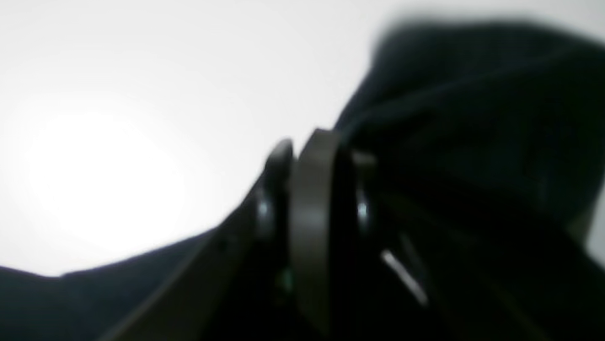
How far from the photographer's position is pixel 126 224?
0.23 metres

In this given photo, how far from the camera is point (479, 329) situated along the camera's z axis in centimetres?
6.3

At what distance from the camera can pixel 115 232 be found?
23.1 cm

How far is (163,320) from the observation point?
0.222 ft
